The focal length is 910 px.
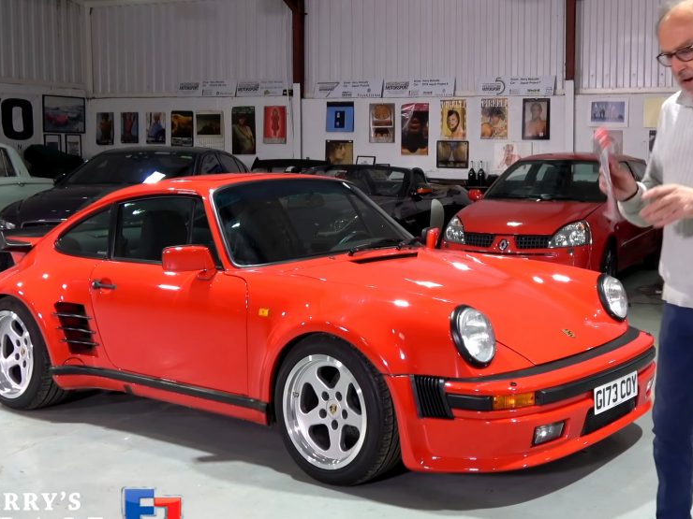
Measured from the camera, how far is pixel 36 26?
1576 cm

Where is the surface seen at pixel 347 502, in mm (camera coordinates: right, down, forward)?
(5, 859, 3198)

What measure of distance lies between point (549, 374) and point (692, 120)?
1119mm

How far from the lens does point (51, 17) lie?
16128mm

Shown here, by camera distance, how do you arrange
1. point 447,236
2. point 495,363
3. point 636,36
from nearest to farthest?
point 495,363
point 447,236
point 636,36

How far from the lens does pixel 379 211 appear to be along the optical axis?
4360 mm

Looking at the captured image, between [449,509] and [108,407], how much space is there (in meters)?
2.08

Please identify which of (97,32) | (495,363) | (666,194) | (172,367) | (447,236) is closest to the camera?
(666,194)

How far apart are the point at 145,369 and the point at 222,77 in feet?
41.2

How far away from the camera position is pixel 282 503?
3.21 meters

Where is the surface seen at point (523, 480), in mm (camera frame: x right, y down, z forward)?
(660, 827, 3363)

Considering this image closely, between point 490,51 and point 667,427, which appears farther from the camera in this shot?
point 490,51

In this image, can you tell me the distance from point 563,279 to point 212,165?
569 centimetres

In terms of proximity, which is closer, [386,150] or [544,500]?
[544,500]

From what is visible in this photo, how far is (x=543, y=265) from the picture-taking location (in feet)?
13.1

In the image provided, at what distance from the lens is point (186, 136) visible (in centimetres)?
1624

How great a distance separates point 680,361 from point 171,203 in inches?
96.7

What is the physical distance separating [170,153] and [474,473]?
6.11 meters

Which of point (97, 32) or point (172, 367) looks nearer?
point (172, 367)

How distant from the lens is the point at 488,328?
3.12 m

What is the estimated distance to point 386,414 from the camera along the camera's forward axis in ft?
10.2

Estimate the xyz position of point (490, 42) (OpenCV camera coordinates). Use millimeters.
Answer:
(2149, -3249, 13464)

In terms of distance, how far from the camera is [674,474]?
2414mm
